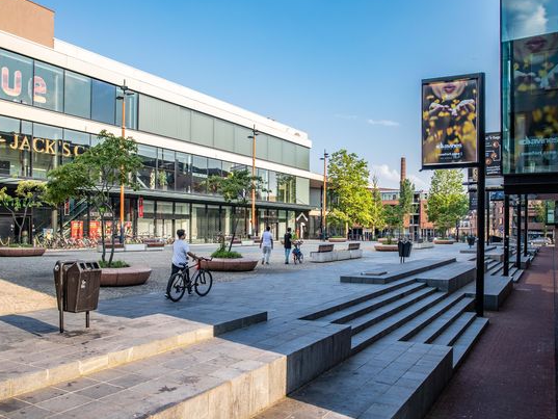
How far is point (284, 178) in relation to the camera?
57168 mm

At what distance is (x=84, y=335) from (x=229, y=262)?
1168cm

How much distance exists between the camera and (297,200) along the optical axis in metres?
59.5

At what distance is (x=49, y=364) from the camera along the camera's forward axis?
461cm

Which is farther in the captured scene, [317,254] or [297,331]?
[317,254]

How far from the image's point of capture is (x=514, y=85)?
1594 cm

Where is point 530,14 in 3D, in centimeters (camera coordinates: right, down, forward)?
(866, -673, 1589)

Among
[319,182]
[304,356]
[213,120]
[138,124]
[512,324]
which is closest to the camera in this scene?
[304,356]

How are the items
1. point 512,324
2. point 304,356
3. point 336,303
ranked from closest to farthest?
point 304,356 < point 336,303 < point 512,324

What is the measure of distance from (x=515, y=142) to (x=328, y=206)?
5134 cm

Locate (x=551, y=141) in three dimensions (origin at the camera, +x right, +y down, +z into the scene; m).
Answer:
(9.04, -2.24, 15.33)

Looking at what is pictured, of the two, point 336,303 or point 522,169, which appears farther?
point 522,169

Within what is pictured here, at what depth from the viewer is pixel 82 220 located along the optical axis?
3445 centimetres

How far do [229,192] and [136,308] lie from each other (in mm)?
11681

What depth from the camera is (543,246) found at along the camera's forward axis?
234 ft

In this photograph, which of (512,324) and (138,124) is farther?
(138,124)

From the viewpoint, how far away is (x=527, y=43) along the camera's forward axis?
15.9 meters

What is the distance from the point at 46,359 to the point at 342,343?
14.2 feet

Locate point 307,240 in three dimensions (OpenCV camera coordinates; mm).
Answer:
(3614, 4019, 59348)

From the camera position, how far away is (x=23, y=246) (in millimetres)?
23466

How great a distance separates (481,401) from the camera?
25.0 ft

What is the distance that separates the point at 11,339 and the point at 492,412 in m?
7.00

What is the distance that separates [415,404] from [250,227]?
4630cm
